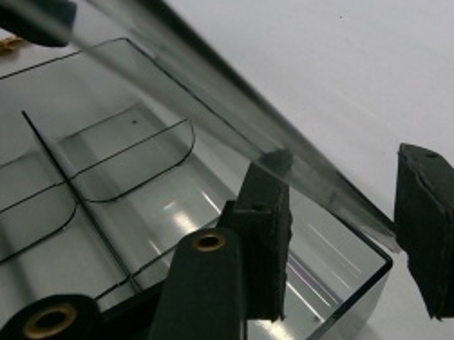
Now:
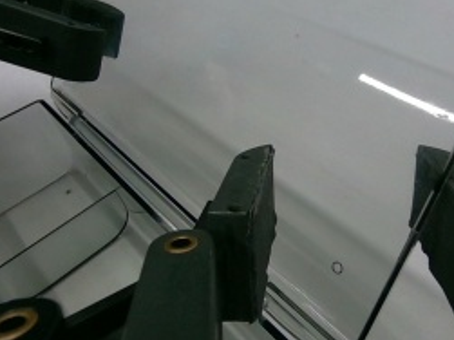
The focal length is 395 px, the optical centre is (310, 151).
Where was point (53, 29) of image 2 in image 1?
moved
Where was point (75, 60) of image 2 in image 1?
moved
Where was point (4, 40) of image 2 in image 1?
moved
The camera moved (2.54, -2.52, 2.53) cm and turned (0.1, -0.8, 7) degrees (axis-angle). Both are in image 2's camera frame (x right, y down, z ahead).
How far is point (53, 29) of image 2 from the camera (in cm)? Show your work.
Match in image 1: it moved, so can't triangulate
Depth by eye ≈ 14.8 cm
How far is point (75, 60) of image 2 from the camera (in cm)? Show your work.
Match in image 1: it moved, so can't triangulate
Depth by eye ≈ 15.5 cm
